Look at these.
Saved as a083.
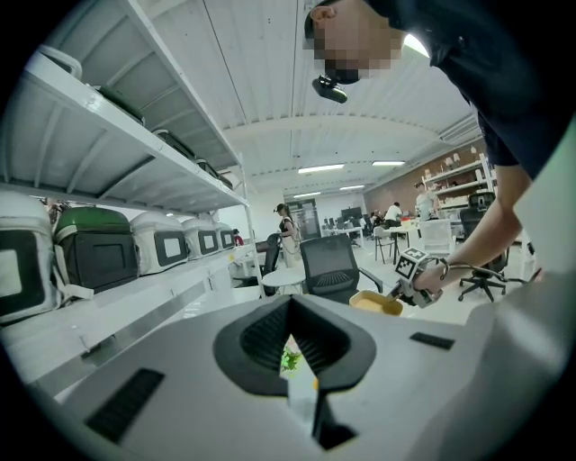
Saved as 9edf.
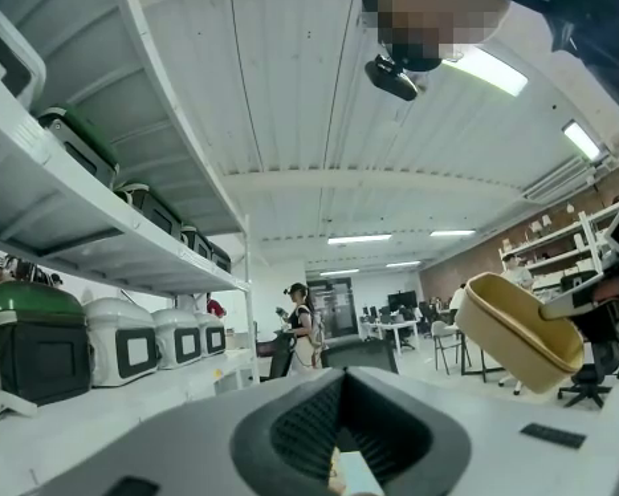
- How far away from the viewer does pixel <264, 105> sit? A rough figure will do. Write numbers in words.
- One hundred fifty-six centimetres.
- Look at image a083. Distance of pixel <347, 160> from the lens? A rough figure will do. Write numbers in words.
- Three hundred sixty-five centimetres.
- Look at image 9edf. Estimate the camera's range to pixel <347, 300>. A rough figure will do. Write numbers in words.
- Five hundred eleven centimetres.
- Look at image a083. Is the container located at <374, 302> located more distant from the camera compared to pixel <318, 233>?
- No.
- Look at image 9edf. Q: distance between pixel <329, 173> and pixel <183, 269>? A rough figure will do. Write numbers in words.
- Two hundred two centimetres.
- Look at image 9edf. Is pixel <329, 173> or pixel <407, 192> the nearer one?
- Pixel <329, 173>.
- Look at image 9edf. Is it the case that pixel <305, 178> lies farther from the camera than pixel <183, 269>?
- Yes.
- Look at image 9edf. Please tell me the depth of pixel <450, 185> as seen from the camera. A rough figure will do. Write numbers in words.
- Two hundred forty-six centimetres.
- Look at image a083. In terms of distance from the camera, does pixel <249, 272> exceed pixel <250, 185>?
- No.
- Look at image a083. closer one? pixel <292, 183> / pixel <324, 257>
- Pixel <324, 257>.
